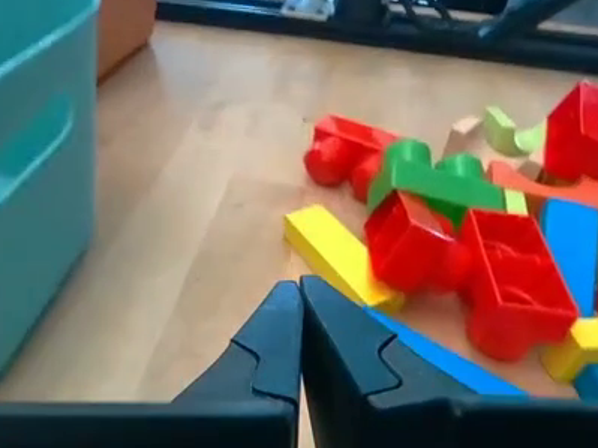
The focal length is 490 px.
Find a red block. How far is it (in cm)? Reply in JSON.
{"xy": [523, 310], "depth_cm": 18.7}
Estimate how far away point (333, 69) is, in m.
0.461
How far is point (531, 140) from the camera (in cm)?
34.3
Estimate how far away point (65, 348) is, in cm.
20.8
